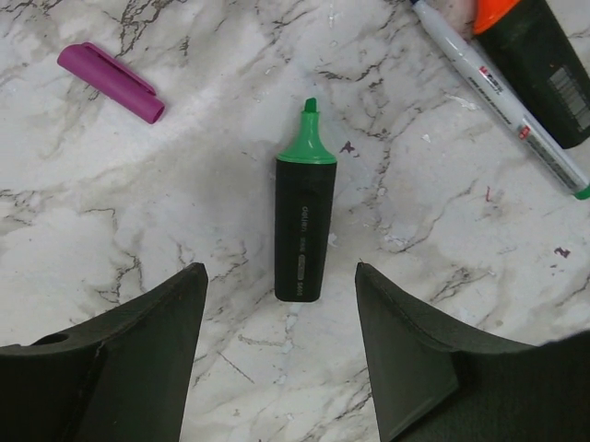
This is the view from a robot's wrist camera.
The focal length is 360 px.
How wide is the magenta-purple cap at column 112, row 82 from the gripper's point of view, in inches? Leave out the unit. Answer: 0.6
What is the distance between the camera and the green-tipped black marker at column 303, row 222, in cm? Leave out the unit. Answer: 16.8
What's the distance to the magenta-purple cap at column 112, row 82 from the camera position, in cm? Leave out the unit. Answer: 14.7
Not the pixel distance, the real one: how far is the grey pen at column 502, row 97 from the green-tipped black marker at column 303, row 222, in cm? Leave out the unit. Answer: 10.5
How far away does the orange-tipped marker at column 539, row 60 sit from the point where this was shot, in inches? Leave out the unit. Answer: 5.9
